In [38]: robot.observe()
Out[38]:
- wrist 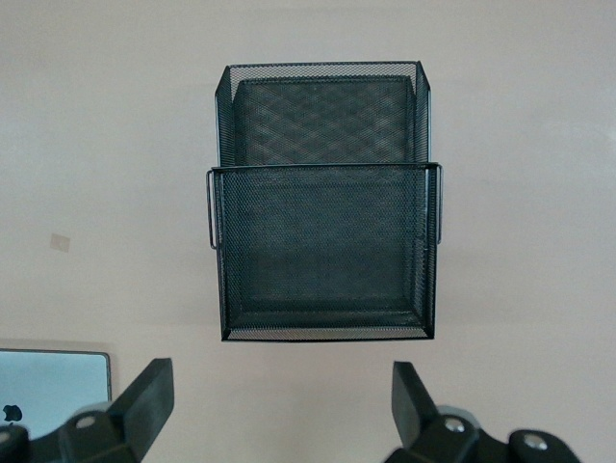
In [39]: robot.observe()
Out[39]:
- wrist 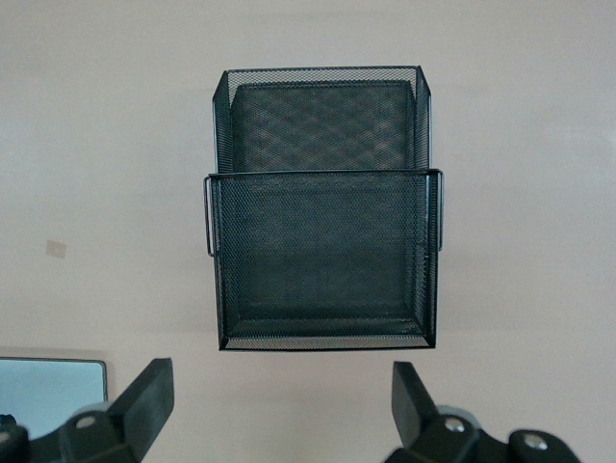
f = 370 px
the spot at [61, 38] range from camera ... 534 mm
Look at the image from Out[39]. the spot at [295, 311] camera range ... 566 mm
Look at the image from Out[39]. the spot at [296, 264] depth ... 562 mm
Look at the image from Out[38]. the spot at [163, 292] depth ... 582 mm
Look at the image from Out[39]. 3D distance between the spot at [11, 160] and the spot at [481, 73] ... 705 mm
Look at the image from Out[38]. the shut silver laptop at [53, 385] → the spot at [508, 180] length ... 785 mm
